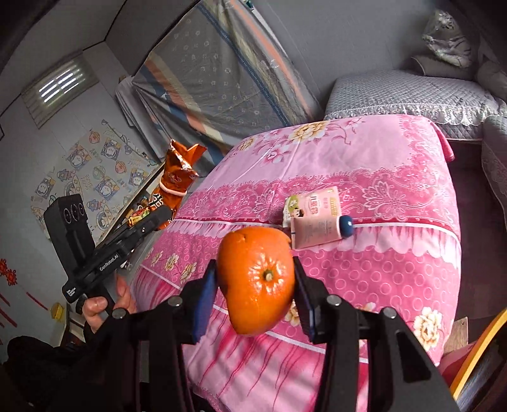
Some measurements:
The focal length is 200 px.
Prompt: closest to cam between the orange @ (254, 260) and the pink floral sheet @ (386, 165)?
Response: The orange

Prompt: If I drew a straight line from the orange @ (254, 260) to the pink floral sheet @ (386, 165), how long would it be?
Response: Around 0.336 metres

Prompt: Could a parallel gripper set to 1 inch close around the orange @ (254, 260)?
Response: No

